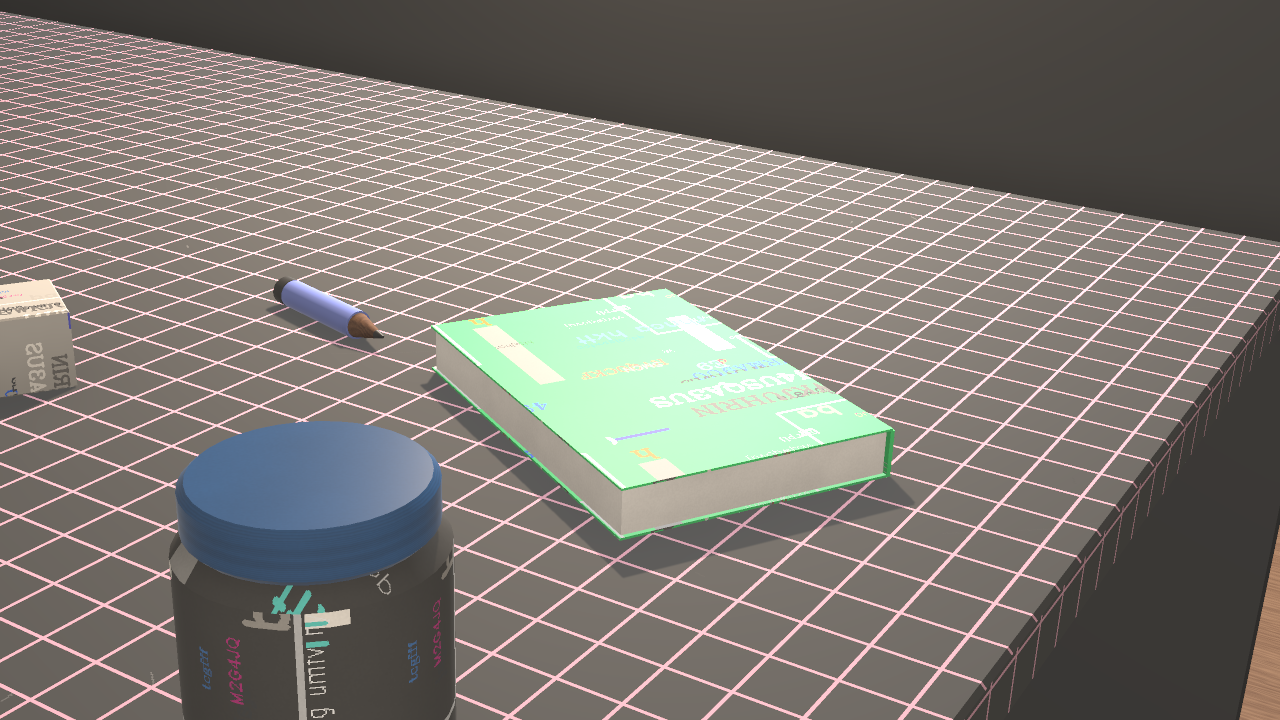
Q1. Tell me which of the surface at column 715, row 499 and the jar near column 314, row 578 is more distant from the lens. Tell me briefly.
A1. The surface at column 715, row 499, it's more distant.

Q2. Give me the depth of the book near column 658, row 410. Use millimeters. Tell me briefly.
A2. I'd estimate 648 mm.

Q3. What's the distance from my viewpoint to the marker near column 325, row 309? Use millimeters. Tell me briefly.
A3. Depth: 774 mm.

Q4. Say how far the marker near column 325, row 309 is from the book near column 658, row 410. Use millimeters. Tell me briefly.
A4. Roughly 209 mm.

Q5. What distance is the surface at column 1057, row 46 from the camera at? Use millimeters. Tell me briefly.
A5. The camera is 1000 mm from the surface at column 1057, row 46.

